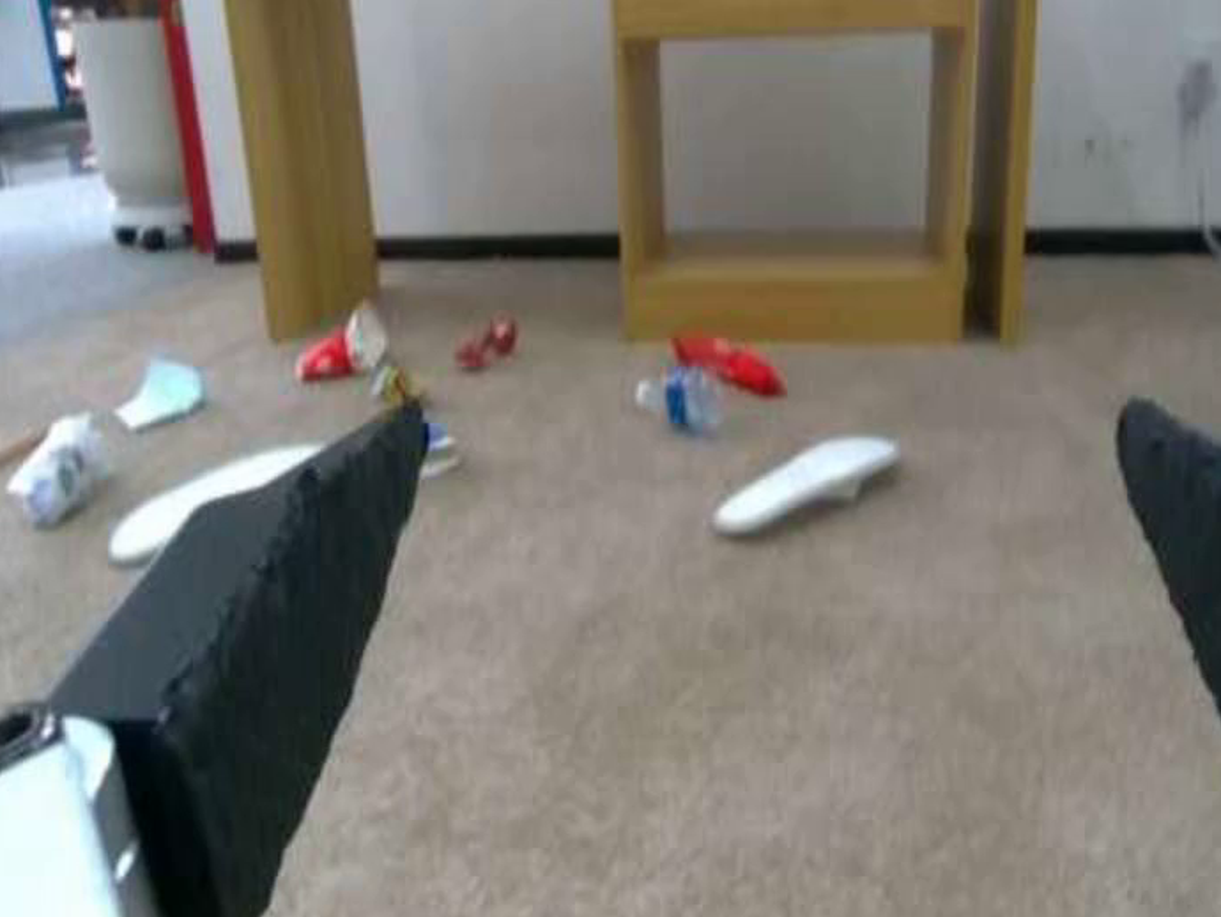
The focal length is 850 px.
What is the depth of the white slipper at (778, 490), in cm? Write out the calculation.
Real span ≈ 22.0 cm
Edge pixels: (715, 512), (897, 450)
Span in pixels = sqrt((897 - 715)^2 + (512 - 450)^2) = 192 px
Depth = focal length * real span / span in pixels = 850 * 22.0 / 192 = 97.4 cm
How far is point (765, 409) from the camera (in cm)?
119.2
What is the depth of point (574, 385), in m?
1.308
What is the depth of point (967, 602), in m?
0.777
